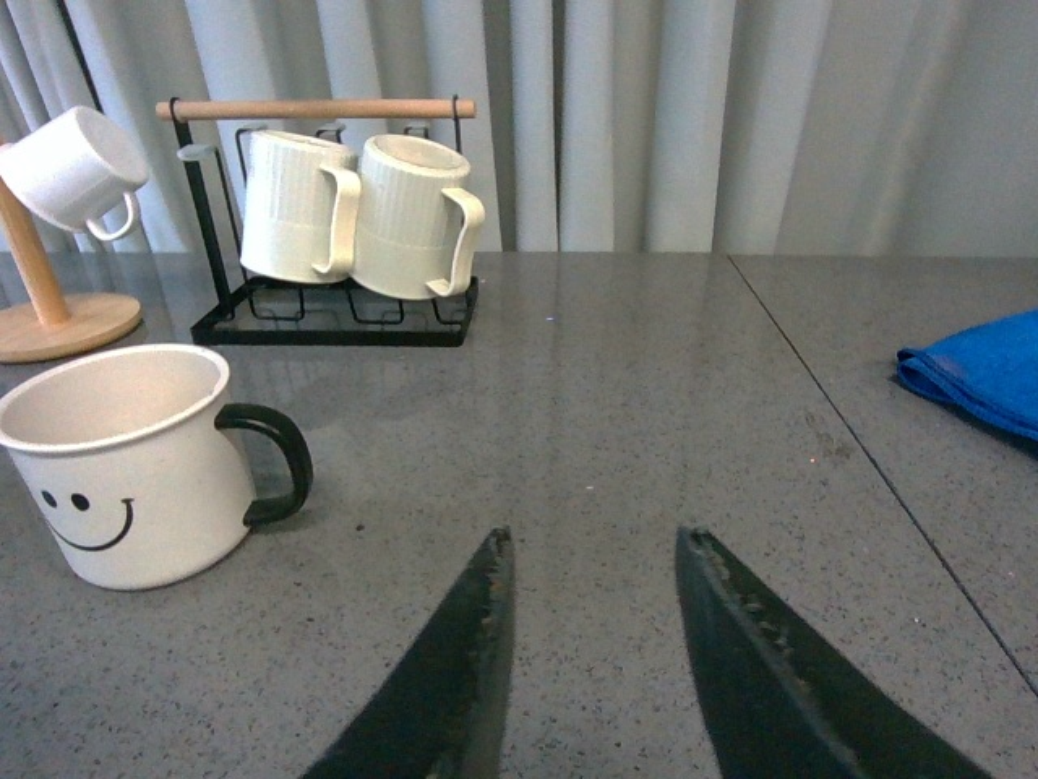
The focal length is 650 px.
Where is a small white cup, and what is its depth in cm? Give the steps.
Position in the image: (300, 190)
Endpoints: (295, 281), (306, 137)
Apparent size = sqrt((306 - 295)**2 + (281 - 137)**2) = 144 px
True size ~ 9.5 cm
Depth = focal length * true size / apparent size = 650 * 9.5 / 144 = 42.9 cm
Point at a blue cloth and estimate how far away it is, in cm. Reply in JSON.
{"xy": [982, 372], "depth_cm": 40.9}
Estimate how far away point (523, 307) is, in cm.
56.5
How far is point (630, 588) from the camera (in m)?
0.288
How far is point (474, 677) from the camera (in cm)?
6.8
